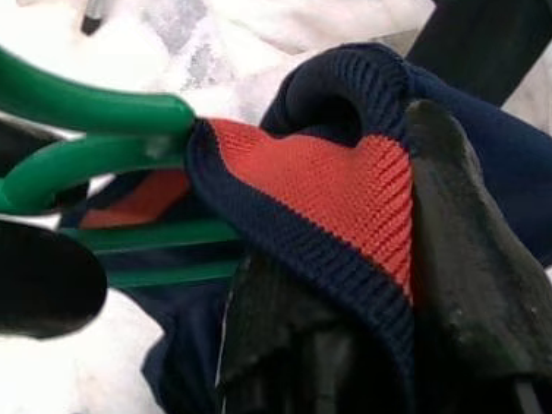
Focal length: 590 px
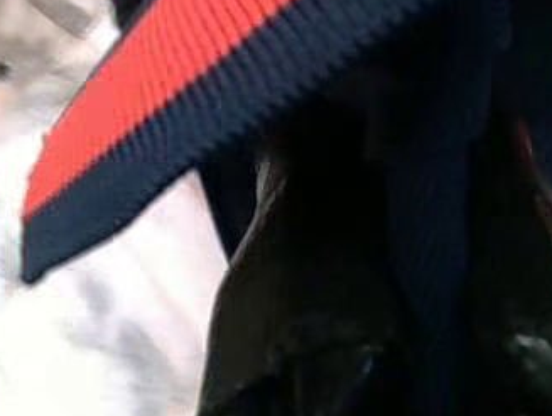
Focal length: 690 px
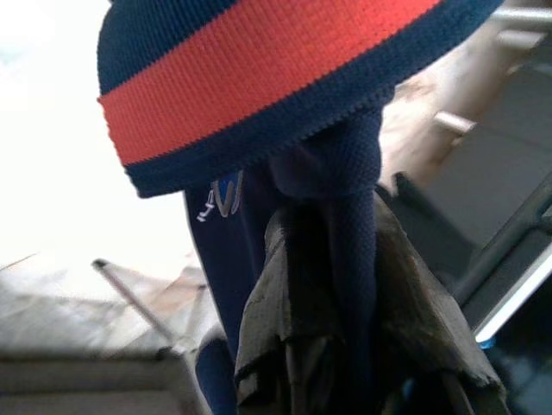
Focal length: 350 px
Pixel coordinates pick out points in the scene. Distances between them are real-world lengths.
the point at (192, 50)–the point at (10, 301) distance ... 47.6 inches.
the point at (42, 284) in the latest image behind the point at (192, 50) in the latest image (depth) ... 36.6 inches.
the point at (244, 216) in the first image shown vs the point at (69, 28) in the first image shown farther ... The point at (69, 28) in the first image shown.
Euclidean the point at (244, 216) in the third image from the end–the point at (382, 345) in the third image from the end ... 0.8 inches.
